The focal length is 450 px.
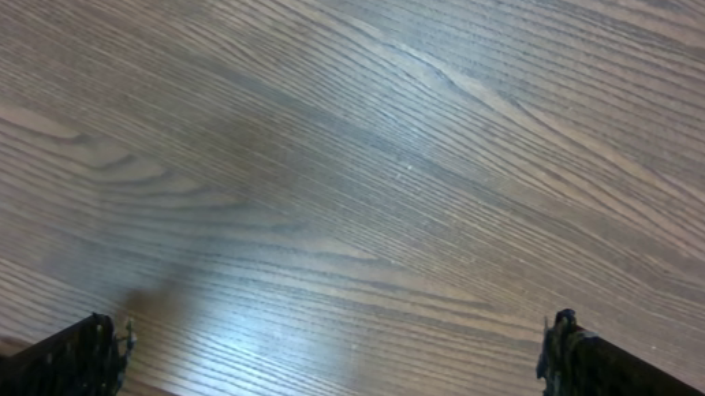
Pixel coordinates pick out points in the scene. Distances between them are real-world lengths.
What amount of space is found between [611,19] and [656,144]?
111 millimetres

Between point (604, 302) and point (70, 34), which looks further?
point (604, 302)

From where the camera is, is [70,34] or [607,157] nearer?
[70,34]

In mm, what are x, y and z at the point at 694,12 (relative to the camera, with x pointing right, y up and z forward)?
(272, 147, 354)

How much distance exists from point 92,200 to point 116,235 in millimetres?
34

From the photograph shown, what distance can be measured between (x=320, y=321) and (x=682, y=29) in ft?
1.242

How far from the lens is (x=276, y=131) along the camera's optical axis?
34.3cm

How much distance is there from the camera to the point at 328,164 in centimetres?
35.2

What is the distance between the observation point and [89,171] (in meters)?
0.335

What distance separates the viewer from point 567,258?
39.0cm

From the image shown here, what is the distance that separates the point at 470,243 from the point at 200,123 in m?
0.241

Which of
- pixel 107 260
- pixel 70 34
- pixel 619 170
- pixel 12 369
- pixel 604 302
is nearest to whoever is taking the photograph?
pixel 12 369

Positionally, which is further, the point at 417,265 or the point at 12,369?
the point at 417,265

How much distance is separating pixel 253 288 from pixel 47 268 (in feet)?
0.544

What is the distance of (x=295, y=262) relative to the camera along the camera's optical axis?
0.368m

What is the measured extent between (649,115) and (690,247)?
12.8cm

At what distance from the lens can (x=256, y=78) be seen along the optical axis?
0.333 metres

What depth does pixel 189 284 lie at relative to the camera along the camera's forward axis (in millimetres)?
363

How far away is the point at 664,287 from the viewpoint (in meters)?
0.405

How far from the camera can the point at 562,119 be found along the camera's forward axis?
0.363m

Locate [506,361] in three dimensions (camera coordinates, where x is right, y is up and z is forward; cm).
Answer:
(13.8, -14.7, 40.6)

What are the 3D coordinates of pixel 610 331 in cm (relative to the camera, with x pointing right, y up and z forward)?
(23.3, -12.0, 41.0)

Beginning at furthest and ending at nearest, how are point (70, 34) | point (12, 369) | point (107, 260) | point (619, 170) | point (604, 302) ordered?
point (604, 302)
point (619, 170)
point (107, 260)
point (70, 34)
point (12, 369)
